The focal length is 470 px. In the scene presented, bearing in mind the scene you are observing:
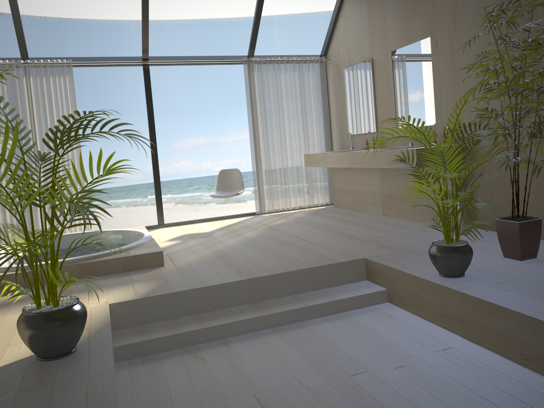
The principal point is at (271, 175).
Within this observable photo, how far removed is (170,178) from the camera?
52.8ft

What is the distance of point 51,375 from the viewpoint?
77.8 inches

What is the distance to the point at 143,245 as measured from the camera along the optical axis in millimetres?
4125

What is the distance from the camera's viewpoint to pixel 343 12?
240 inches

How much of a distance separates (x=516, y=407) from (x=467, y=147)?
157cm

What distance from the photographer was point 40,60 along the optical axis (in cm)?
532

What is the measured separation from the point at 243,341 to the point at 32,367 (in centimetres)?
117

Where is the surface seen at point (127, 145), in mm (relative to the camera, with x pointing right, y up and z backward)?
(-4792, 1013, -15625)

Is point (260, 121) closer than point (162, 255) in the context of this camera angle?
No

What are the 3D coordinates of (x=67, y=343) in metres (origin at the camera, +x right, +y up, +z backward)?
(-0.93, -0.76, -2.13)

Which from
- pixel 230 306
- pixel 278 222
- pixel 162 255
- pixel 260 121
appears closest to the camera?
pixel 230 306

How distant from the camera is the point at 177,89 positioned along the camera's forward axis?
16.0 meters

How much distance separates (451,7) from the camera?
431 cm

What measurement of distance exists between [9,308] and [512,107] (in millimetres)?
3484

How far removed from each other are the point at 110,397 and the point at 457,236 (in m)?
2.14

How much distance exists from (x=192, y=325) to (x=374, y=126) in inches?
141

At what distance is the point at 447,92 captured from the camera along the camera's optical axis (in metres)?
4.46

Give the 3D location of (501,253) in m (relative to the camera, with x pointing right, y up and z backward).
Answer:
(1.64, -0.55, -3.36)

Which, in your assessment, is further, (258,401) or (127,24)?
(127,24)

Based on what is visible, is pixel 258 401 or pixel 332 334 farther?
pixel 332 334

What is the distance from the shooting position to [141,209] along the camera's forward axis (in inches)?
623

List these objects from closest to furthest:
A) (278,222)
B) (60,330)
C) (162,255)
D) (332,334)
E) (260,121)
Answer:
(60,330)
(332,334)
(162,255)
(278,222)
(260,121)

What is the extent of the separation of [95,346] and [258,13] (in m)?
4.64
